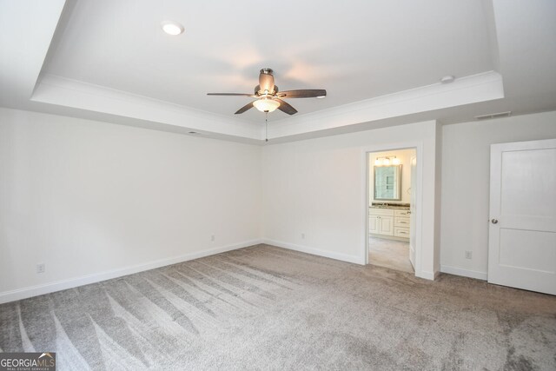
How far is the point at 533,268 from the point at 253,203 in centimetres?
493

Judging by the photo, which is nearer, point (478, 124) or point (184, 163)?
point (478, 124)

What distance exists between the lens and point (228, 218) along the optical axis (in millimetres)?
5535

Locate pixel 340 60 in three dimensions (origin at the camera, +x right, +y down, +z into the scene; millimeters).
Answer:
(648, -1287, 2564)

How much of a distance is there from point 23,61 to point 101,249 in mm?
2733

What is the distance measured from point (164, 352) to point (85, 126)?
3.31 m

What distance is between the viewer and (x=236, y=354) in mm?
2141

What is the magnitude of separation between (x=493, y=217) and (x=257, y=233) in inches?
178

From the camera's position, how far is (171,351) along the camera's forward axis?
7.18 ft

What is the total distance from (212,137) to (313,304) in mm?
3634

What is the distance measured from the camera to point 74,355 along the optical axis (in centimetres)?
212

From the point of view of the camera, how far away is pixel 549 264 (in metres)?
3.27

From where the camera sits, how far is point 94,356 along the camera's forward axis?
2111mm

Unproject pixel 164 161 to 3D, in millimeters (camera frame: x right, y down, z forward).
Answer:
(-2054, -441, 4516)

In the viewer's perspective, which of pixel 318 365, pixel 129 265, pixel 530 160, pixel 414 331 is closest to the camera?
pixel 318 365

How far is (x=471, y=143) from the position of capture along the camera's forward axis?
153 inches

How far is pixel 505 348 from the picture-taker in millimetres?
2193

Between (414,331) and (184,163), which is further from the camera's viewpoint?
(184,163)

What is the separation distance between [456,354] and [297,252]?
3445mm

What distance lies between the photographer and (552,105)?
10.1ft

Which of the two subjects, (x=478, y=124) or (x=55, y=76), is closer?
(x=55, y=76)

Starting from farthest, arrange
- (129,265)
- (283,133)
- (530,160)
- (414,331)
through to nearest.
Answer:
(283,133), (129,265), (530,160), (414,331)

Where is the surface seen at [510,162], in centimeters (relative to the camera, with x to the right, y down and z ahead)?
(326, -33, 350)
